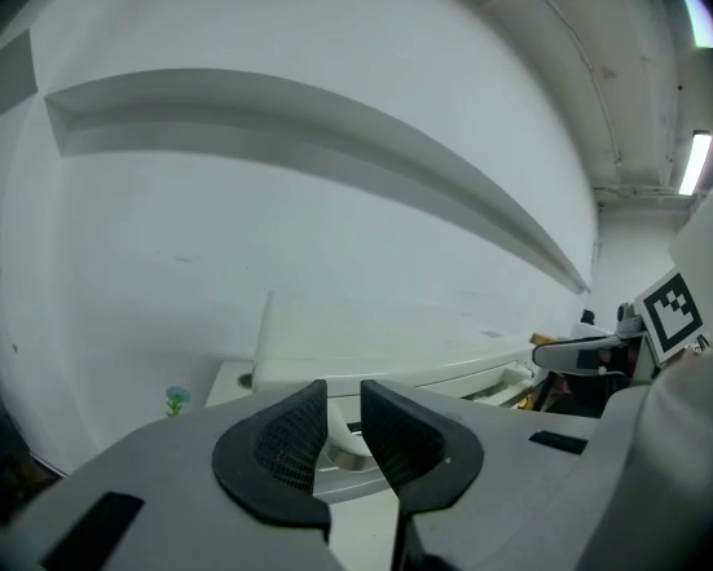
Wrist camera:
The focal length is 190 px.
Where along the depth axis is pixel (x=236, y=338), counting from the camera? (in inches)
=> 19.1
camera to pixel (x=523, y=306) distance pls
(in inches)
=> 45.0
Tell me how far into the scene pixel (x=212, y=269) sits, measured from the camera. (in inches)
=> 17.1
am i right that pixel (x=368, y=157) is further from camera than pixel (x=263, y=184)
=> Yes
Pixel (x=241, y=168) is how far from the camera? (in inches)
=> 16.5
